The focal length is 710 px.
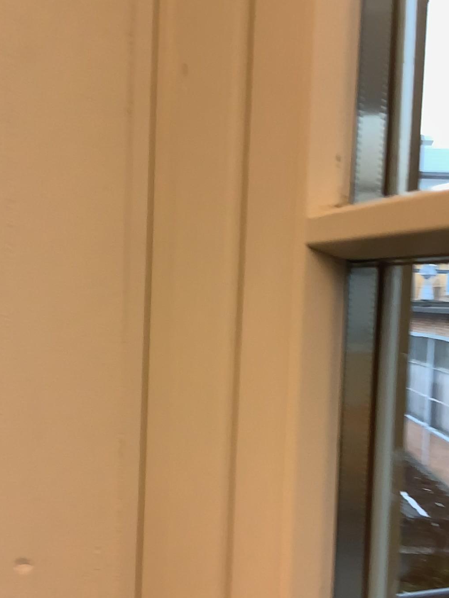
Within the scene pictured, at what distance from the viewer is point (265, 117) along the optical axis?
46 centimetres

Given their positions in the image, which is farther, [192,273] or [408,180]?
[192,273]

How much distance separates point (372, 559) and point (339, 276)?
178 mm

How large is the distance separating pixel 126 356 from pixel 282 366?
0.23m

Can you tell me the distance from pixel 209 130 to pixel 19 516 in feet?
1.15

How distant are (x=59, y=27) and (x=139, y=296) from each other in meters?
0.23

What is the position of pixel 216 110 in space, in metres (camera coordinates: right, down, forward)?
(-0.01, -0.13, 0.51)

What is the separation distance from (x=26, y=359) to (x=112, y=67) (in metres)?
0.26

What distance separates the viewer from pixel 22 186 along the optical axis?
0.58 meters

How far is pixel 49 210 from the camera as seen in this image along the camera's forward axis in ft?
1.95

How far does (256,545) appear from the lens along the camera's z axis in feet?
1.46

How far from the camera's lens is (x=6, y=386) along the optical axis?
0.58 meters

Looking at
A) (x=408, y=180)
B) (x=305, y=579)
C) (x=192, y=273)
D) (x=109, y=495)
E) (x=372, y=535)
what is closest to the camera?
(x=305, y=579)

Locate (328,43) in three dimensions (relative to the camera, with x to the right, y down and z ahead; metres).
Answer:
(0.06, -0.14, 0.40)

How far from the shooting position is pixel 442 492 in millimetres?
762

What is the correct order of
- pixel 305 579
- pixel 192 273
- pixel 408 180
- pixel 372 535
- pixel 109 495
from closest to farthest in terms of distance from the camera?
pixel 305 579 → pixel 372 535 → pixel 408 180 → pixel 192 273 → pixel 109 495

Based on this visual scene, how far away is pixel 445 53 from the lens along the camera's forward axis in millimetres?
759

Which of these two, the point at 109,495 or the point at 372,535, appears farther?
the point at 109,495

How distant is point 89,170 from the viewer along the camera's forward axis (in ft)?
2.00

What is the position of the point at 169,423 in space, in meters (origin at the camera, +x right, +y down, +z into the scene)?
(-0.04, 0.10, 0.57)

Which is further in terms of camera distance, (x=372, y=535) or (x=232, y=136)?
(x=232, y=136)

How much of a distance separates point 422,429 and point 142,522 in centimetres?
32

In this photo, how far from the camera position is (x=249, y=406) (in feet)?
1.51
